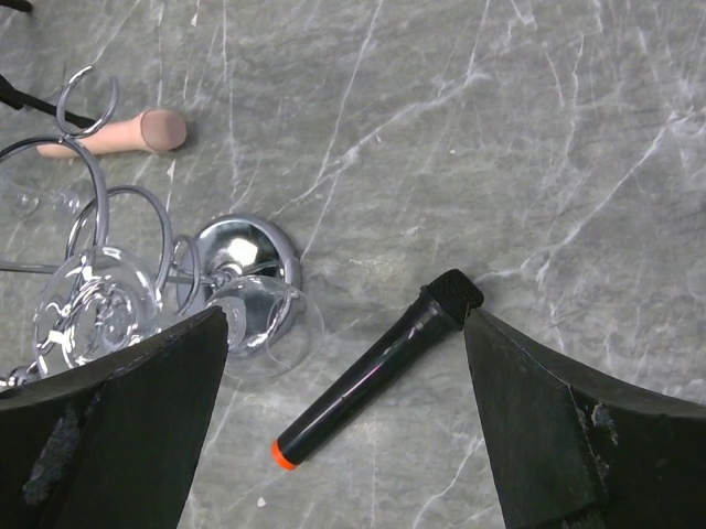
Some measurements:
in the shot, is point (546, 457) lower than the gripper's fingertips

yes

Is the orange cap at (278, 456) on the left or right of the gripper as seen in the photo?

left

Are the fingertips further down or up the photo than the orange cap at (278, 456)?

up

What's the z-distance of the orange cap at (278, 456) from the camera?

39.8 centimetres

